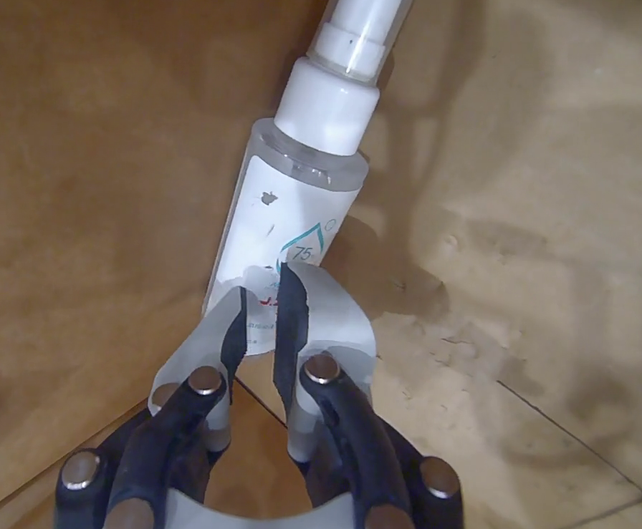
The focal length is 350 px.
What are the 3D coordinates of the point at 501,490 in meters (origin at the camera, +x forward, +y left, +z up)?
(0.140, -0.074, -0.093)

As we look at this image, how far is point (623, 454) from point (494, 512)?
0.195 ft

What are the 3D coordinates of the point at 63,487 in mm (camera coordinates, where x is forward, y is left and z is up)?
(54, 50, -43)

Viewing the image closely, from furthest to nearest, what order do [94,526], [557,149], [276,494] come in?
[276,494]
[557,149]
[94,526]

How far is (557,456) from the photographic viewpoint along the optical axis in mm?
125

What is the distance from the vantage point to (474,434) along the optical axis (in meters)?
0.139

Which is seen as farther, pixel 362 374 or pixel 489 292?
pixel 489 292

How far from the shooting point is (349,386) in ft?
0.262

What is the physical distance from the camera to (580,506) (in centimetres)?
12.5

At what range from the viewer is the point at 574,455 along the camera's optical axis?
4.80 inches

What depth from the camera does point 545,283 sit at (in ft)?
0.371

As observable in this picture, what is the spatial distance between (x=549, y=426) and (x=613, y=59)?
0.111 m

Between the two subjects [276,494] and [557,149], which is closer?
[557,149]

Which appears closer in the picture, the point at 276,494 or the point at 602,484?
the point at 602,484

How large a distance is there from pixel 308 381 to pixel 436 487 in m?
0.034

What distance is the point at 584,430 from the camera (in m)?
0.118

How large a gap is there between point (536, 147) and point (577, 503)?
126 mm

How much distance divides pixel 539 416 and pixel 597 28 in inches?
4.54

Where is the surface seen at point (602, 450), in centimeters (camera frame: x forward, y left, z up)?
(11.6, -9.3, -6.1)

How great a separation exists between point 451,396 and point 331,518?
95 millimetres

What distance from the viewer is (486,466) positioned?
14.0 cm

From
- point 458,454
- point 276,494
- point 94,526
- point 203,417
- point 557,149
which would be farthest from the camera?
point 276,494

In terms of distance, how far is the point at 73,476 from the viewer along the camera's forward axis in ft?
0.184
